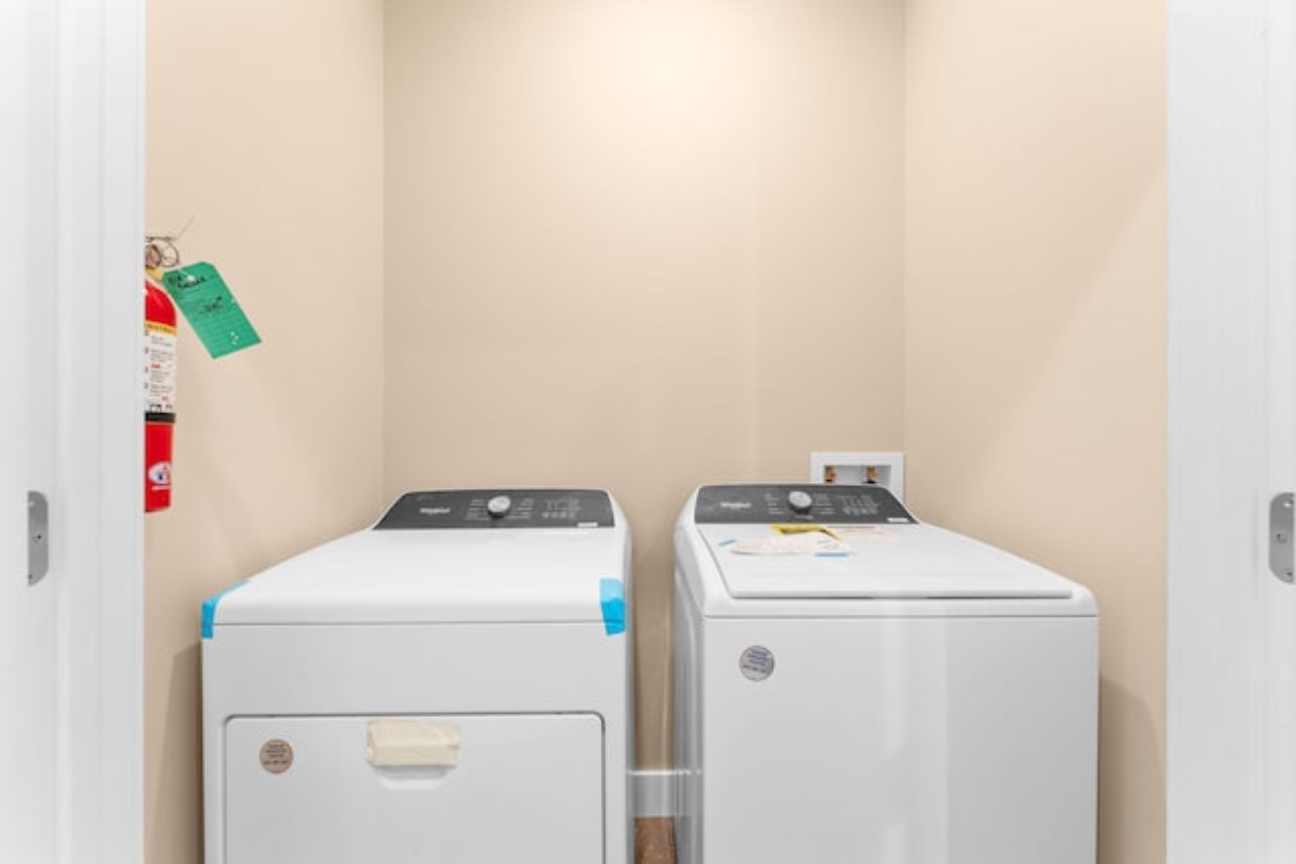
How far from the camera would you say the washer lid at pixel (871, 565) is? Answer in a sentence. I'd say 1.58 meters.
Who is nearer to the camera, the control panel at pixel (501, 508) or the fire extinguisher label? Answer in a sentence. It's the fire extinguisher label.
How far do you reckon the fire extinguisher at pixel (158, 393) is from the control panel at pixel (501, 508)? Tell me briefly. approx 0.99 meters
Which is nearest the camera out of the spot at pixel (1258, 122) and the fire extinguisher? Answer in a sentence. The spot at pixel (1258, 122) is nearer.
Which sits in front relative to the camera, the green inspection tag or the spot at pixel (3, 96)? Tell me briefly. The spot at pixel (3, 96), it seems.
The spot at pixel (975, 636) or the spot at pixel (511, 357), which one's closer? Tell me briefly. Looks like the spot at pixel (975, 636).
